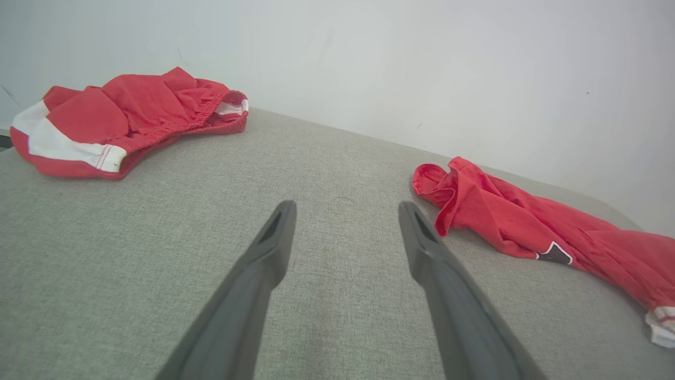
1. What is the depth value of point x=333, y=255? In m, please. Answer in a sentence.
The z-distance from the camera to point x=333, y=255 is 0.220 metres.
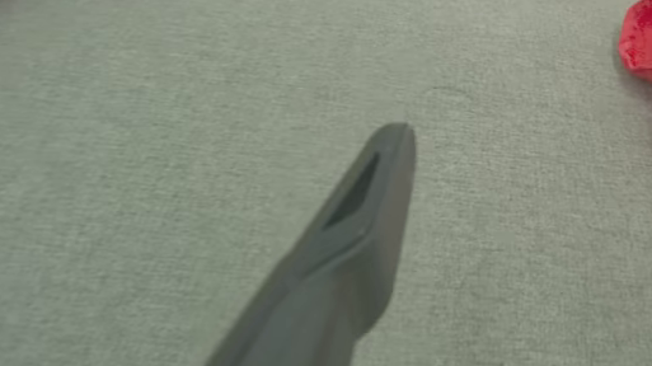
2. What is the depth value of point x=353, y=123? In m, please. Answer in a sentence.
The z-distance from the camera to point x=353, y=123 is 0.251 metres.
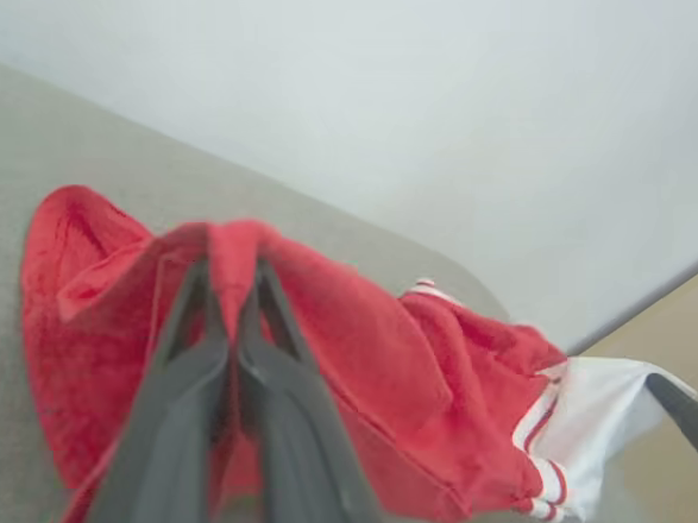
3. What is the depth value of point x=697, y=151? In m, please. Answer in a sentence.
The z-distance from the camera to point x=697, y=151 is 1.102 metres.
